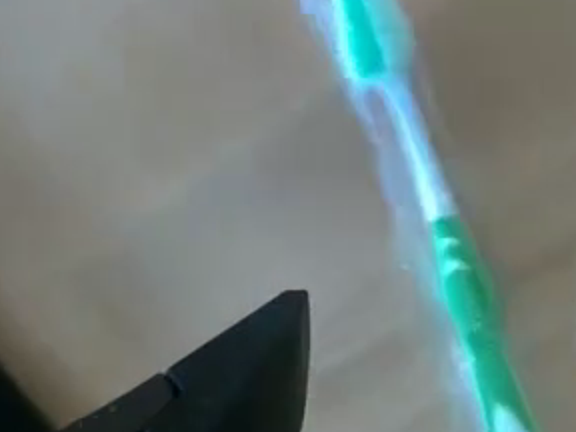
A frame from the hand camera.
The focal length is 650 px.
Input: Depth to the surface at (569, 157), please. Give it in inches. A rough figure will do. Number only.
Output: 6
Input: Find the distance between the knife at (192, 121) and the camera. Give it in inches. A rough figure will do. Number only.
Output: no knife in view
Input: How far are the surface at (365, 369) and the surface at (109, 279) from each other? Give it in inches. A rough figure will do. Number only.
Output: 3
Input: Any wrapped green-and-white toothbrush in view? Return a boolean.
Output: true
